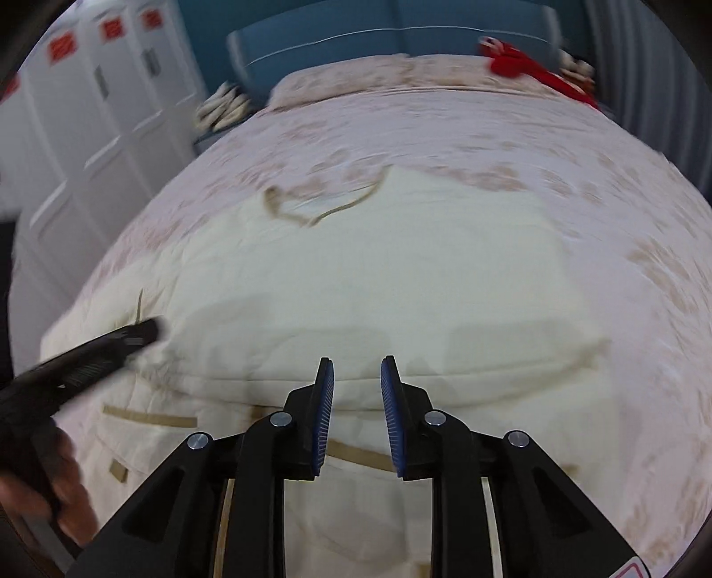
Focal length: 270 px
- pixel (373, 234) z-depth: 260 millimeters
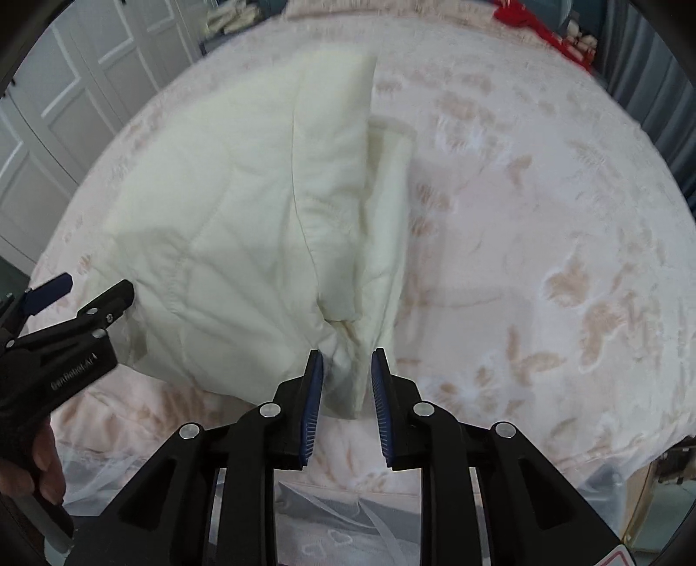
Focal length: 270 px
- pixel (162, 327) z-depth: 136 millimeters
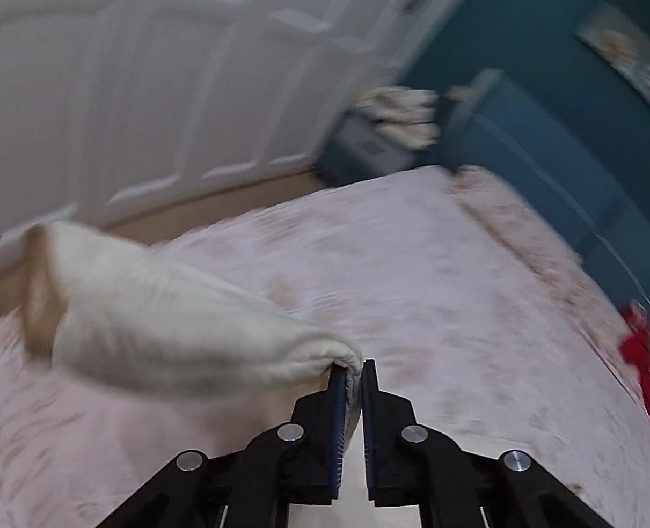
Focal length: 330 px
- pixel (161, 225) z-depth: 1051 millimeters
